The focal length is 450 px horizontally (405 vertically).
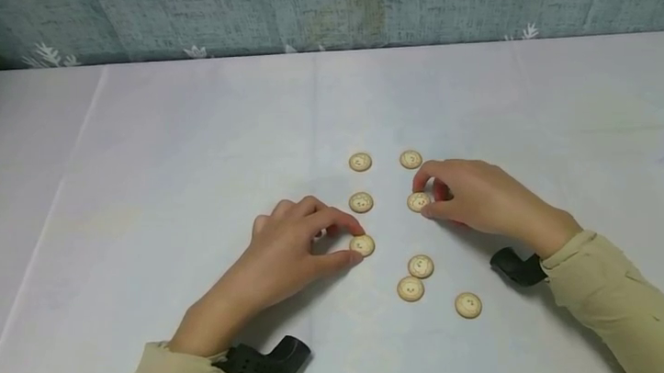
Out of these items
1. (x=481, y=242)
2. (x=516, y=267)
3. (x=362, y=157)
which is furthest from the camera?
(x=362, y=157)

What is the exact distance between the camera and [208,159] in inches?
20.22

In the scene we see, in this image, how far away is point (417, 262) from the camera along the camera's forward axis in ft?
1.39

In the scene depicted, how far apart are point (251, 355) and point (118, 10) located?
0.47 metres

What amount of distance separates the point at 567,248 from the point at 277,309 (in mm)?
261

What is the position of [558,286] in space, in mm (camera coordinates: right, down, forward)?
(176, 88, 329)

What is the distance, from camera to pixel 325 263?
16.00 inches

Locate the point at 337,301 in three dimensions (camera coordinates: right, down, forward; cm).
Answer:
(0.6, 11.6, 42.0)

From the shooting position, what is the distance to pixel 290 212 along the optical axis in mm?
440

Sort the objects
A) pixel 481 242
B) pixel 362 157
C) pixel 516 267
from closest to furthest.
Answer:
1. pixel 516 267
2. pixel 481 242
3. pixel 362 157

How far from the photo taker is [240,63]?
589 millimetres

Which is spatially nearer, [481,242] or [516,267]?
[516,267]

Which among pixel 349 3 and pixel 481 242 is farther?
pixel 349 3

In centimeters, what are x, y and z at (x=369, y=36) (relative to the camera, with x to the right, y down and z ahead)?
(4.9, -21.8, 57.4)

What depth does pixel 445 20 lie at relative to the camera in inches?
21.67

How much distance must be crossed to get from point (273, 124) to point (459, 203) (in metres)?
0.25

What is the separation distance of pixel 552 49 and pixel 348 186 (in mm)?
351

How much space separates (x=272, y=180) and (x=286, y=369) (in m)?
0.21

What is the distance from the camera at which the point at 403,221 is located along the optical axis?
1.477ft

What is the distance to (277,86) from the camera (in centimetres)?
55.5

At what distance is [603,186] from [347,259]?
288mm

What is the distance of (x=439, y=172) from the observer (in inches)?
16.41
